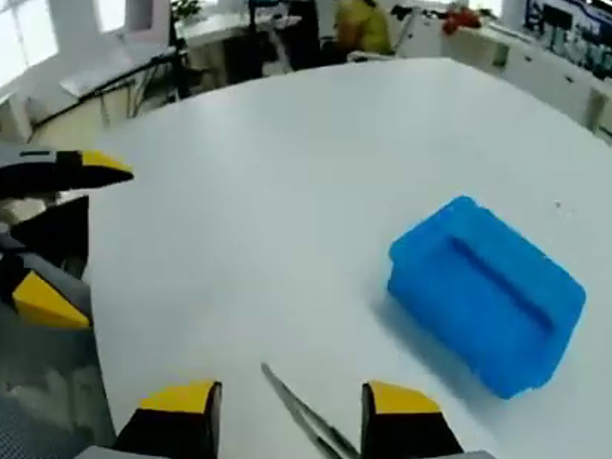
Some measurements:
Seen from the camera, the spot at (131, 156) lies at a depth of 46.8 centimeters.
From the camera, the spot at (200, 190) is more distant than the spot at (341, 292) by 11.3 centimeters.
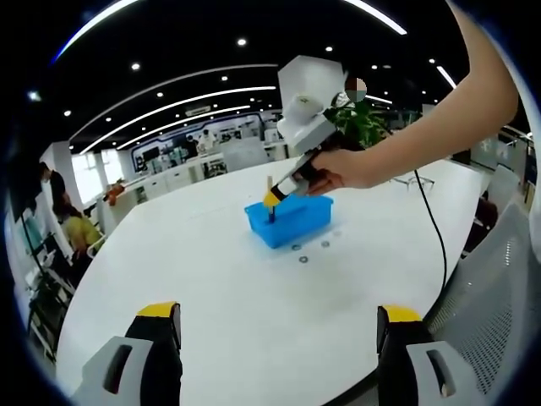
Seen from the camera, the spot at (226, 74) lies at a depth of 289.3 centimeters.
